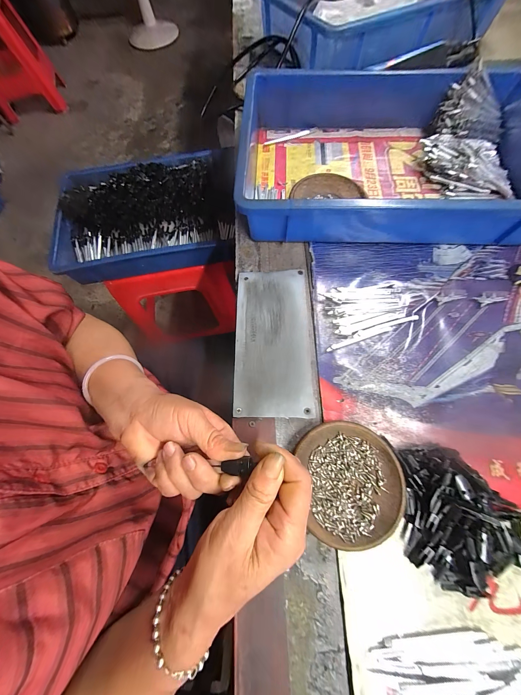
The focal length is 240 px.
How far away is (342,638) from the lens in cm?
22.3

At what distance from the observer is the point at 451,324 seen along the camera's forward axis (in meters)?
0.321

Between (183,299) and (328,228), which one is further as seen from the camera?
(183,299)

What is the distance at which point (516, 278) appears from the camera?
0.339 metres

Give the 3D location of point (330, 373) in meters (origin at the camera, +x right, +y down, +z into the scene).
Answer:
(0.087, 0.032, 0.303)

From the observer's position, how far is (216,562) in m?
0.156

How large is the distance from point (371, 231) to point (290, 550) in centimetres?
38.0

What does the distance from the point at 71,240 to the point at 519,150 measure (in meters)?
0.848

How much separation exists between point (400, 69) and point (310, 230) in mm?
312

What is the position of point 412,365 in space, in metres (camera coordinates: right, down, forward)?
(0.190, 0.022, 0.304)

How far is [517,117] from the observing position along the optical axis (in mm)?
384

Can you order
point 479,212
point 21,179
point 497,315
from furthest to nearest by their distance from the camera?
point 21,179 > point 497,315 > point 479,212

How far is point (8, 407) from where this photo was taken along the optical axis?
0.638 ft

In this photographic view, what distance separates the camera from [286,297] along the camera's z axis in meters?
0.333

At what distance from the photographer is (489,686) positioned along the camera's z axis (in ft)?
0.676

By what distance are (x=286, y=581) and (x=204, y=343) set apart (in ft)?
2.120

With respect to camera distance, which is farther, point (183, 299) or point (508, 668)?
point (183, 299)

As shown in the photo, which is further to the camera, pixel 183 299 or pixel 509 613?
pixel 183 299

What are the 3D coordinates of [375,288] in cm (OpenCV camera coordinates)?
(15.9, -8.1, 33.7)

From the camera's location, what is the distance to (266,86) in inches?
15.40

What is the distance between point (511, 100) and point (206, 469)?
2.226 feet

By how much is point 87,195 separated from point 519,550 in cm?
87.6

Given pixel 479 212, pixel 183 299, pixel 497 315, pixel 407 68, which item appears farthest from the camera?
pixel 183 299
